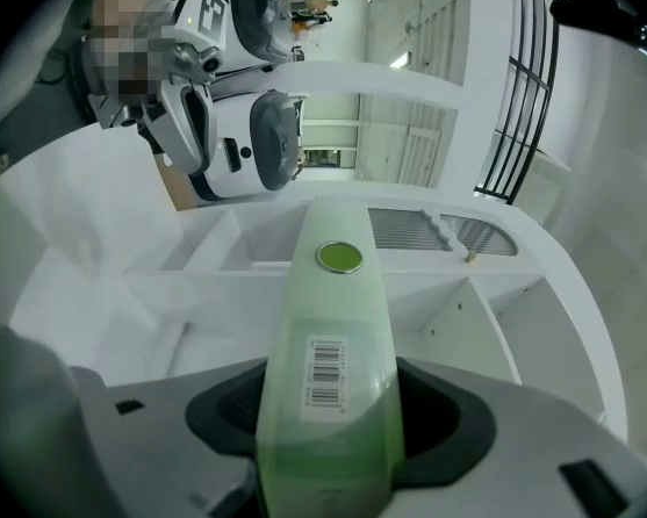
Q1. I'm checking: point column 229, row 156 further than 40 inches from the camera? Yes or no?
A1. no

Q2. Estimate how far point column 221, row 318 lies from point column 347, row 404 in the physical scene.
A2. about 18.2 inches

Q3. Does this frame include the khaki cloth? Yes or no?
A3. no

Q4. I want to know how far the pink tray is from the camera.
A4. I can't find the pink tray in this picture.

